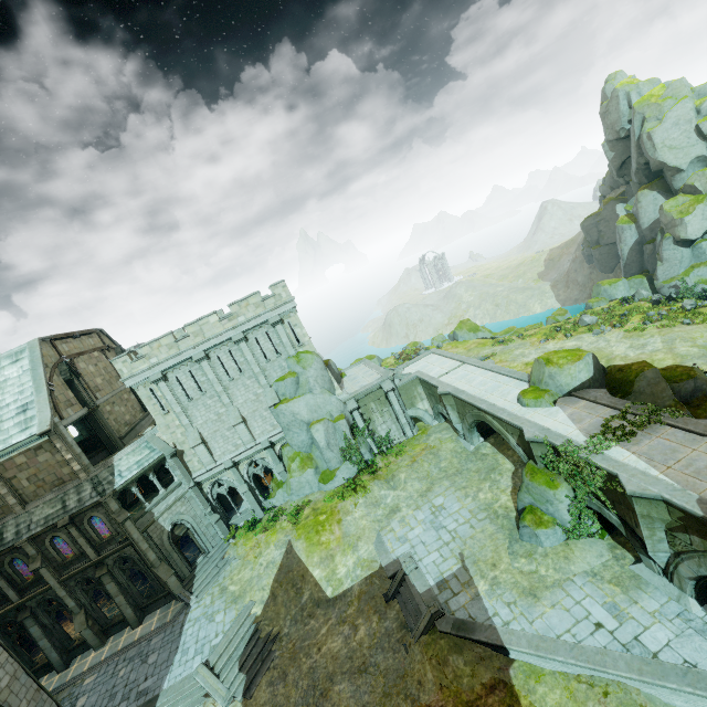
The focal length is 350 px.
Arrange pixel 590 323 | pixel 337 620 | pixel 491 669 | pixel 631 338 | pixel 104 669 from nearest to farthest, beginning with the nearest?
pixel 491 669 → pixel 337 620 → pixel 104 669 → pixel 631 338 → pixel 590 323

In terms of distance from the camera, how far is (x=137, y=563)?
24.5m

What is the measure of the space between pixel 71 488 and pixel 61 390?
277 inches

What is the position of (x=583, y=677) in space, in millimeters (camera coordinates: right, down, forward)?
(8460, 11909, 12984)

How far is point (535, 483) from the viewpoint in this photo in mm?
17578

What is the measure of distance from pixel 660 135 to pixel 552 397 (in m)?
34.0

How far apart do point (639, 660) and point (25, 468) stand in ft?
109

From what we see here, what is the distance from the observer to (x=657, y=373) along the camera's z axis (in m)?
18.3

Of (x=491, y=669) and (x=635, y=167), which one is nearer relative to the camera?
(x=491, y=669)

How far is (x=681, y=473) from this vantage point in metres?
12.5

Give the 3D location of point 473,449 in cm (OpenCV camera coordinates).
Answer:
(902, 719, 2661)

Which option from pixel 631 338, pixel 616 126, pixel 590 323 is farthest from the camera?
pixel 616 126

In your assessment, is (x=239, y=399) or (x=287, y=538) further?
(x=239, y=399)

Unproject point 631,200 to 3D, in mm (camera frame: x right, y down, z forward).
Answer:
(43374, -23886, 55188)

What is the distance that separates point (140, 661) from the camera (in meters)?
21.8

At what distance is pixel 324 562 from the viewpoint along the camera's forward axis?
73.8ft

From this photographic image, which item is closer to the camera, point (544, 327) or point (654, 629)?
point (654, 629)

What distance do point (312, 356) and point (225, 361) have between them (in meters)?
6.73

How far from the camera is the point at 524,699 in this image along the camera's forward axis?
13258 mm

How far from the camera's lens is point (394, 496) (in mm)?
25297

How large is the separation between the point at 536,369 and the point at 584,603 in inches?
449

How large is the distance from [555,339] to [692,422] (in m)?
24.6

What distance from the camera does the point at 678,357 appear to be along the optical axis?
25812 millimetres
